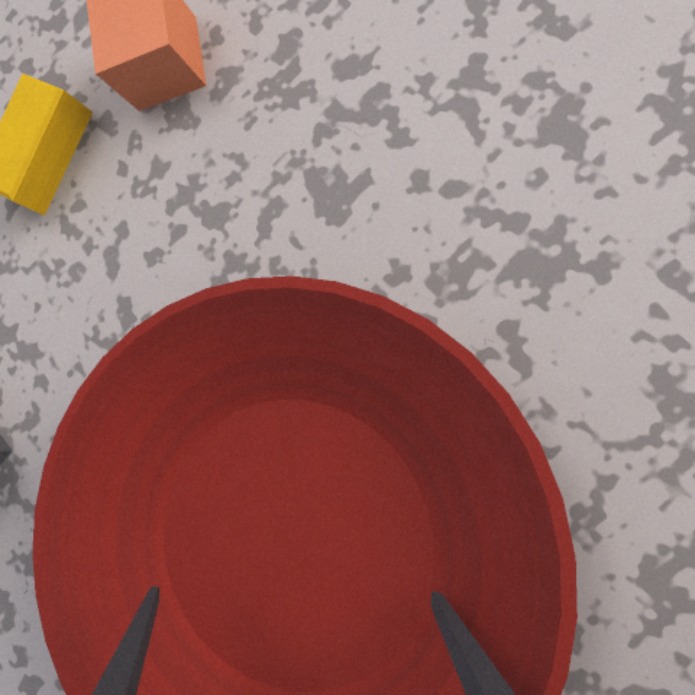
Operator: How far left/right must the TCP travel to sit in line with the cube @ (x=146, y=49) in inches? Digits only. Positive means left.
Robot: 1.7
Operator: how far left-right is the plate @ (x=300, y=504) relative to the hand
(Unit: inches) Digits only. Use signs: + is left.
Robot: -0.1
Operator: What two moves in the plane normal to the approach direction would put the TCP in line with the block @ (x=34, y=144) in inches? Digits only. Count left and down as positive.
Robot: 3.2, -4.5
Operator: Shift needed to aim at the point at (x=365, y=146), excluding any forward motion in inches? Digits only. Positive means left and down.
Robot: -0.9, -4.4
